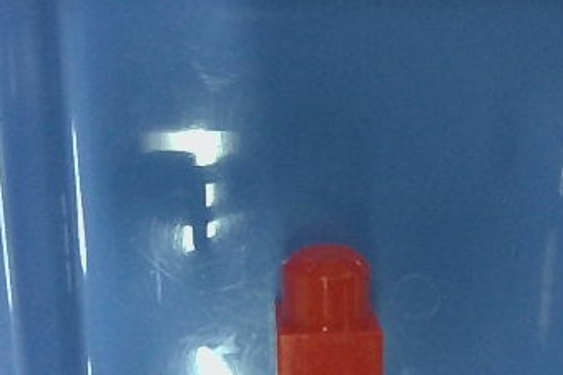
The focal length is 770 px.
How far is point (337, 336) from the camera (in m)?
0.226
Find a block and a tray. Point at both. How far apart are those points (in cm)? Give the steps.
Block: pixel (329, 352), depth ≈ 22.6 cm
Tray: pixel (29, 150), depth ≈ 22.7 cm
Offset in the image plane ≈ 10.7 cm
Depth offset = 22.7 − 22.6 = 0.1 cm
Distance = √(offset in the image plane² + depth offset²) = √(10.7² + 0.1²) = 10.7 cm
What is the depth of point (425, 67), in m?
0.239
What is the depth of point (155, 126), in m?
0.240
